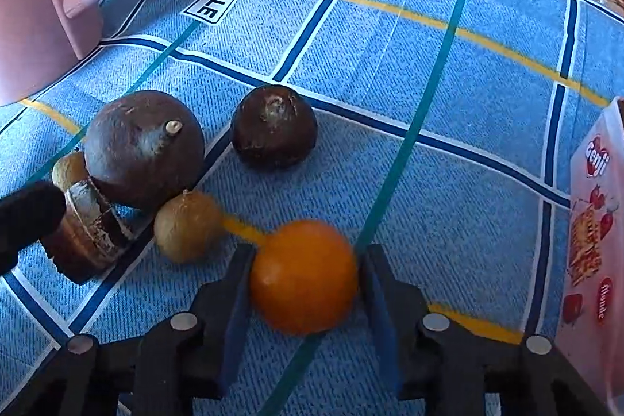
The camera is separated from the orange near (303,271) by 10 centimeters.
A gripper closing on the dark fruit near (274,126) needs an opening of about 4 centimeters.
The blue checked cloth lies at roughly 20 centimeters from the camera.
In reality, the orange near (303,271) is 3 centimeters wide.
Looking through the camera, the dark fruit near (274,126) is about 15 centimeters away.
